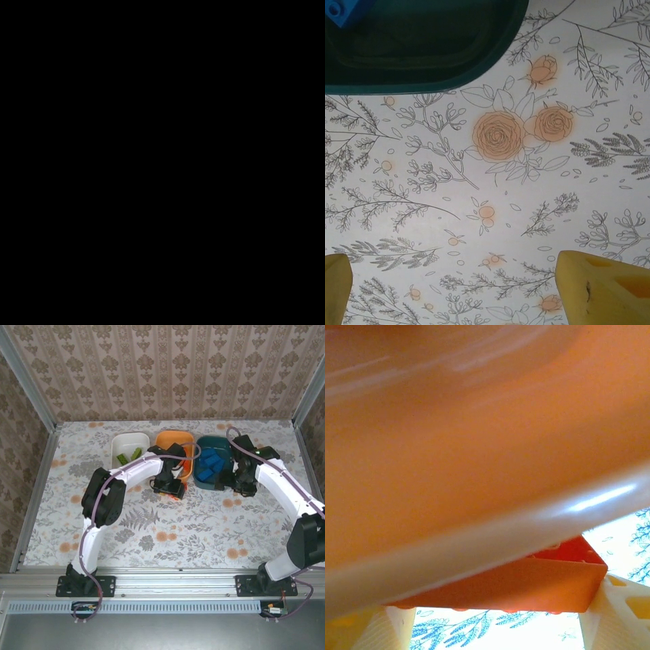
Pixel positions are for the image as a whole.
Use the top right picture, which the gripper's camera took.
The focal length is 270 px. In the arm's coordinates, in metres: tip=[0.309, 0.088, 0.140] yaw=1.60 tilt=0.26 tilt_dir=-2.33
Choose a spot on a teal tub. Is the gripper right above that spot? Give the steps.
Teal tub: at (387, 74)
Going straight down, the gripper lands at: (480, 167)
Gap right in the picture ≈ -0.066 m
Gap up in the picture ≈ 0.073 m
Picture right, in the arm's axes = (cos(yaw), sin(yaw)) = (cos(1.60), sin(1.60)) = (-0.029, 1.000)
Picture up, in the arm's axes = (-sin(yaw), cos(yaw)) = (-1.000, -0.029)
Move = gap right × picture right + gap up × picture up = -0.066 × (-0.029, 1.000) + 0.073 × (-1.000, -0.029) = (-0.071, -0.068) m
Target = tip + move = (0.309, 0.088) + (-0.071, -0.068) = (0.238, 0.020) m
Length of the move = √((-0.071)² + (-0.068)²) = 0.098 m
Lined up (within 0.02 m)? 0.098 ≥ 0.02, so no
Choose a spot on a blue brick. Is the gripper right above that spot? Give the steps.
Blue brick: at (340, 10)
Going straight down, the gripper lands at: (480, 167)
Gap right in the picture ≈ -0.091 m
Gap up in the picture ≈ 0.115 m
Picture right, in the arm's axes = (cos(yaw), sin(yaw)) = (cos(1.60), sin(1.60)) = (-0.029, 1.000)
Picture up, in the arm's axes = (-sin(yaw), cos(yaw)) = (-1.000, -0.029)
Move = gap right × picture right + gap up × picture up = -0.091 × (-0.029, 1.000) + 0.115 × (-1.000, -0.029) = (-0.112, -0.094) m
Target = tip + move = (0.309, 0.088) + (-0.112, -0.094) = (0.197, -0.006) m
Length of the move = √((-0.112)² + (-0.094)²) = 0.146 m
Lined up (within 0.02 m)? 0.146 ≥ 0.02, so no
